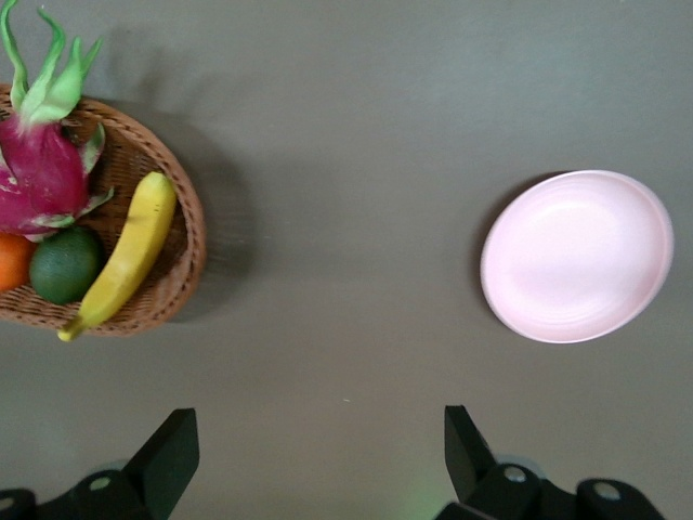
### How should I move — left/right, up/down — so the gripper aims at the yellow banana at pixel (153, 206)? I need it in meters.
Left: 0.176 m and up: 0.085 m.

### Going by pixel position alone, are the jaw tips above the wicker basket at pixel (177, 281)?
No.

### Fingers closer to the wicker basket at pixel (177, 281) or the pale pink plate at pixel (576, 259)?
The wicker basket.

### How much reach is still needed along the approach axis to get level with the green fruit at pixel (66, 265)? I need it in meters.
About 0.267 m.

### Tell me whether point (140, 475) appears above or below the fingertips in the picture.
Below.

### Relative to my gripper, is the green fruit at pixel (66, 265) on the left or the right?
Left.

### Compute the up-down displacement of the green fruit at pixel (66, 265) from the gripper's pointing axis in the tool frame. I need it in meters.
Up: 0.025 m.

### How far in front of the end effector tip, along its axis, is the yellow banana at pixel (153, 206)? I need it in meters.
About 0.251 m.

